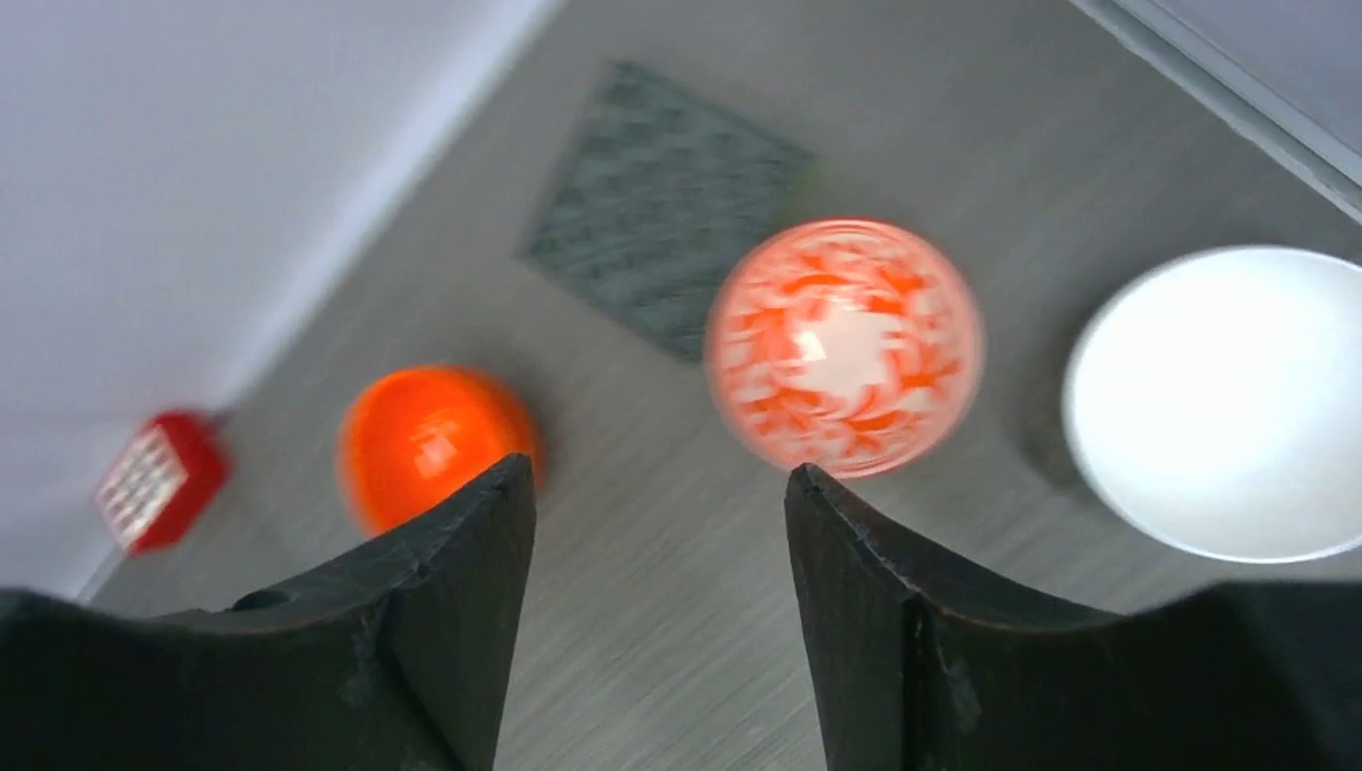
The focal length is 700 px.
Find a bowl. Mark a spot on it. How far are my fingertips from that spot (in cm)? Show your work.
Where the fingertips would meet: at (658, 478), depth ≈ 14.9 cm
Bowl: at (844, 333), depth ≈ 34.3 cm
Forward = object depth − fingertip depth = 34.3 − 14.9 = 19.4 cm
Right of the fingertips ≈ 8.8 cm
Down from the fingertips ≈ -4.8 cm
Total distance = √(forward² + right² + down²) = √(19.4² + 8.8² + (-4.8)²) = 21.8 cm
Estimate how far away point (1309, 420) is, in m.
0.258
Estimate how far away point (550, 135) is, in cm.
44.2
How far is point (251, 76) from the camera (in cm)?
37.3
